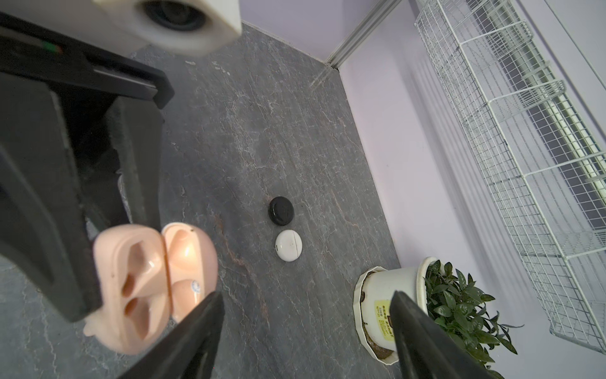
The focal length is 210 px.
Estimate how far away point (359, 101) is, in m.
0.704
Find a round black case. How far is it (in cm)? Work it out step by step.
Position in the image: (281, 210)
Edges: (278, 196), (284, 225)
Span in pixels = sqrt((284 - 278)**2 + (225 - 196)**2) = 30 px
Actual span ~ 5.1 cm
Depth = focal length * actual span / span in pixels = 210 * 5.1 / 30 = 35.7 cm
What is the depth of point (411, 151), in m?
0.588
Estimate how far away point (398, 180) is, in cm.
61.5
